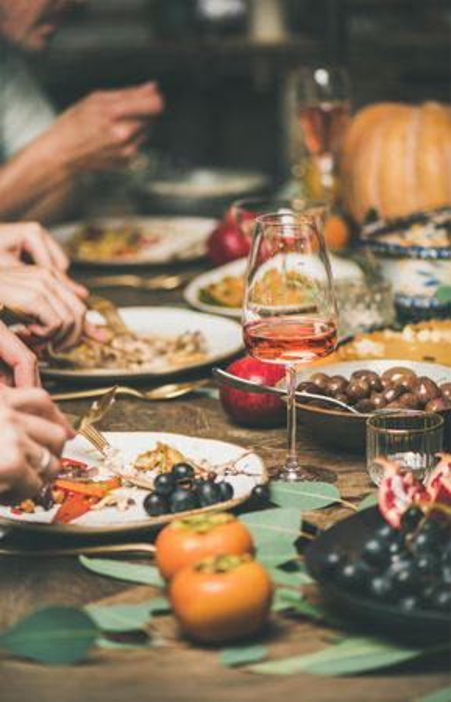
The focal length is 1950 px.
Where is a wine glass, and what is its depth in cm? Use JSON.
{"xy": [289, 306], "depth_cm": 160.4}
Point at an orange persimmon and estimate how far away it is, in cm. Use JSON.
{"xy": [222, 598], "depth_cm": 130.5}
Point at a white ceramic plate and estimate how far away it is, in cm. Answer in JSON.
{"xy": [164, 328], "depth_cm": 213.0}
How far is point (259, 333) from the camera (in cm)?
160.1
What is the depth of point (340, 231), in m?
2.504
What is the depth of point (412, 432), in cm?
154.6
